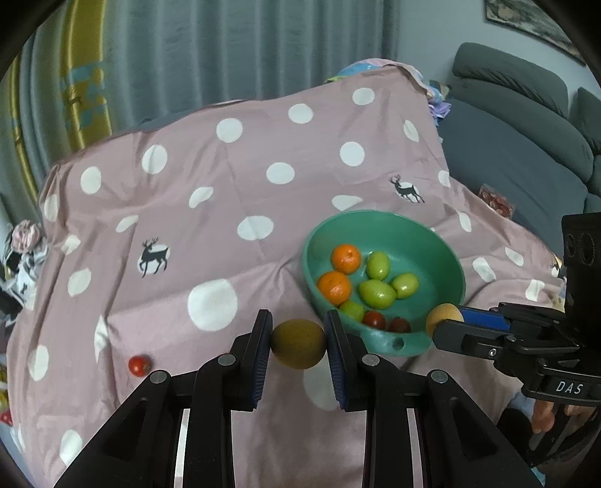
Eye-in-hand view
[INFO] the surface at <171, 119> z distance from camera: 0.468 meters
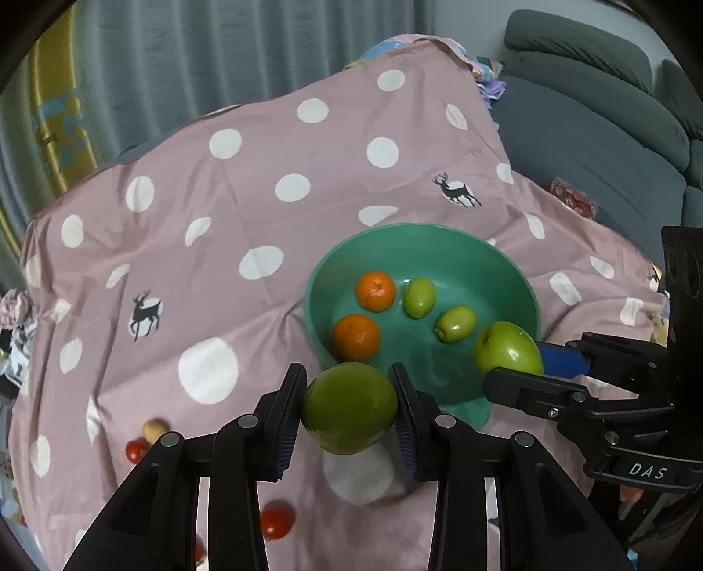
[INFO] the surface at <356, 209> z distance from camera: 0.446 meters
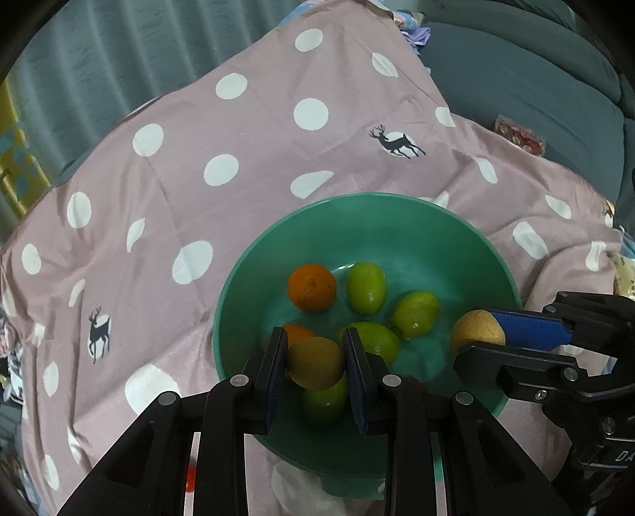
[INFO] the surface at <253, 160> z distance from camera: 0.399 meters
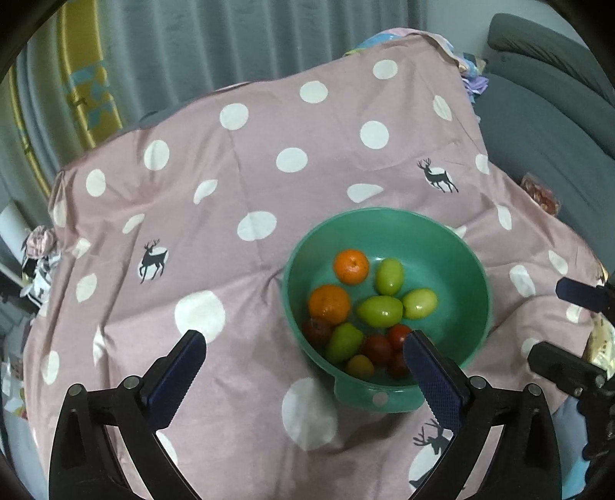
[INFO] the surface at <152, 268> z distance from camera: 0.344 meters
